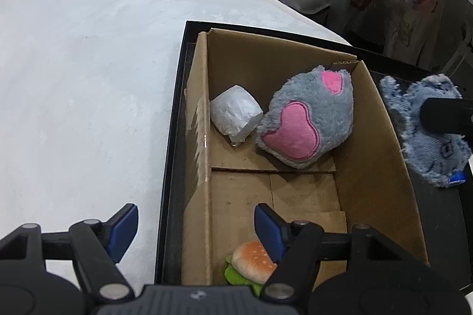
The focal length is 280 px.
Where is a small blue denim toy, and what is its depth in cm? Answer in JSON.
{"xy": [437, 156], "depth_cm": 10.8}
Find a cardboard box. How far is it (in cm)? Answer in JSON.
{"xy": [361, 183], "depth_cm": 21.6}
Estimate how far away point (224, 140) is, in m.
0.264
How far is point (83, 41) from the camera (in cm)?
34.9
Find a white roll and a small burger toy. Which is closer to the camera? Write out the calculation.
White roll: pixel (235, 110), depth ≈ 24.3 cm
Small burger toy: pixel (252, 267), depth ≈ 17.1 cm
Depths: 17.1 < 24.3
Closer to the camera: small burger toy
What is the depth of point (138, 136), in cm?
27.3
